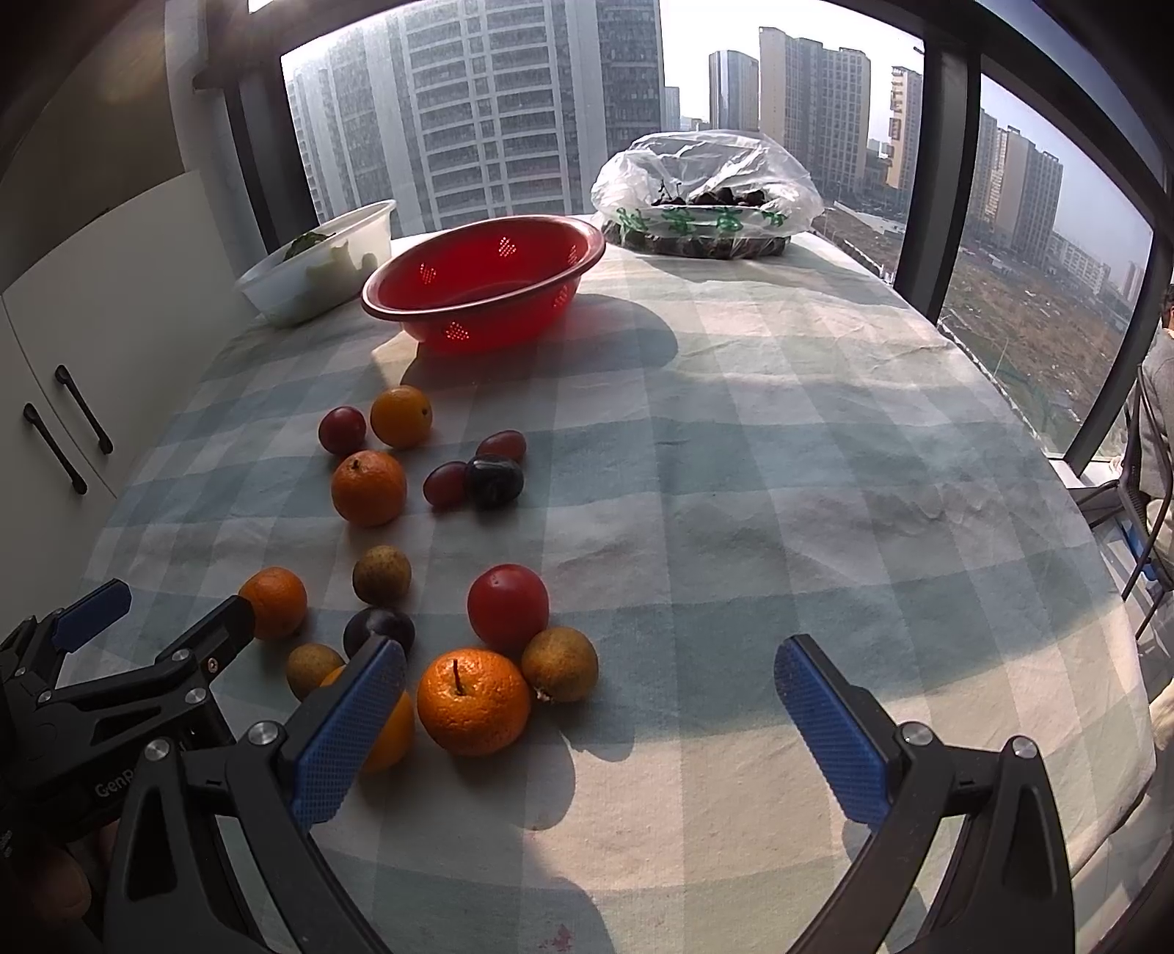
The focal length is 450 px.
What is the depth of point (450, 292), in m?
0.374
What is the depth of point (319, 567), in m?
0.199
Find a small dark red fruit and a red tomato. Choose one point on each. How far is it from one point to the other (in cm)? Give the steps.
Small dark red fruit: pixel (344, 428), depth: about 24.0 cm
Red tomato: pixel (507, 597), depth: about 15.5 cm
Difference in the image plane: about 14.3 cm
Depth difference = 24.0 - 15.5 = 8.5 cm
Straight-line distance = sqrt(difference in the image plane^2 + depth difference^2) = sqrt(14.3^2 + 8.5^2) = 16.6 cm
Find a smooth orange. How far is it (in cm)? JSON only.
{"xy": [470, 697], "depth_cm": 13.0}
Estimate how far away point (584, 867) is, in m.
0.114
